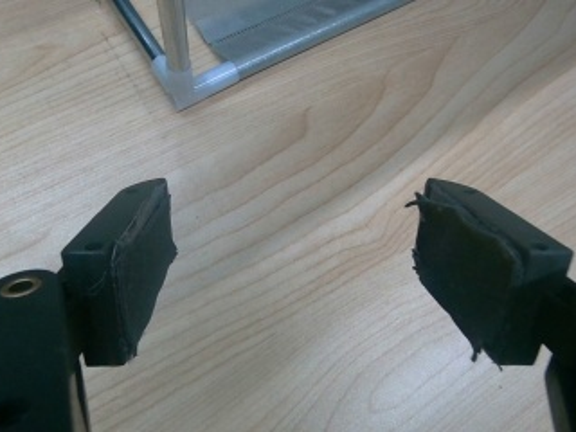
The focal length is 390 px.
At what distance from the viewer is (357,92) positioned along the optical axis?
0.689ft

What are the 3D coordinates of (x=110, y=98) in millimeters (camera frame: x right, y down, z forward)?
(-87, -58, 187)

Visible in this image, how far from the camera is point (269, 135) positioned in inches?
7.58

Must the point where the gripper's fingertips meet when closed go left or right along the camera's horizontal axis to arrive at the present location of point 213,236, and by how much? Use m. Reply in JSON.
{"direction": "left", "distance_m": 0.032}

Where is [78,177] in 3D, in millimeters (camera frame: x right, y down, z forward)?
(-95, -17, 171)

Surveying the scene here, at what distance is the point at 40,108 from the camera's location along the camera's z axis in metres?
0.180

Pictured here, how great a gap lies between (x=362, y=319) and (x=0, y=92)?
19.9 cm

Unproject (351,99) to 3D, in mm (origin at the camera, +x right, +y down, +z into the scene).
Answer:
(33, -61, 208)

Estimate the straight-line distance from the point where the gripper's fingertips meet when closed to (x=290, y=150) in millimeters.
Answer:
88

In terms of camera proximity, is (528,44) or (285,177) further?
(528,44)

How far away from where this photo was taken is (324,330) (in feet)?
0.537

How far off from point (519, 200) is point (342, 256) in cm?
9.8

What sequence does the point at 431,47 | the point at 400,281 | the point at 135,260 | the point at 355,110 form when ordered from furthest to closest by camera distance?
the point at 431,47 → the point at 355,110 → the point at 400,281 → the point at 135,260

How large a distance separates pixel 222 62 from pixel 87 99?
0.070 metres

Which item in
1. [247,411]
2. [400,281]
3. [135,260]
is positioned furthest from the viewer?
[400,281]

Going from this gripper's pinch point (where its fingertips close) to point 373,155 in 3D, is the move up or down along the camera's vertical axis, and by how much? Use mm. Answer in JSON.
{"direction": "up", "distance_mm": 26}

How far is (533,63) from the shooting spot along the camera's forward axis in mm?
236

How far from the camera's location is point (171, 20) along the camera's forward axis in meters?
0.142

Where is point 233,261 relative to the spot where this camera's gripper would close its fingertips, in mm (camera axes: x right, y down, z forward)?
(-23, 24, 60)

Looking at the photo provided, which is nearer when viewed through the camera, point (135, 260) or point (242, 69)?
point (135, 260)

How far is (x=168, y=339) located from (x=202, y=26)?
0.162 m

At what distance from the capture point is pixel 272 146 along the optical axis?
19.1 cm

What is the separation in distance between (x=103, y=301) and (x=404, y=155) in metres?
0.164

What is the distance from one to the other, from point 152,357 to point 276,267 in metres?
0.062

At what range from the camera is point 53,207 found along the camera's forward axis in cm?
16.5

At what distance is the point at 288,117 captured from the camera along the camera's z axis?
0.198m

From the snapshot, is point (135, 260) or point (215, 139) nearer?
point (135, 260)
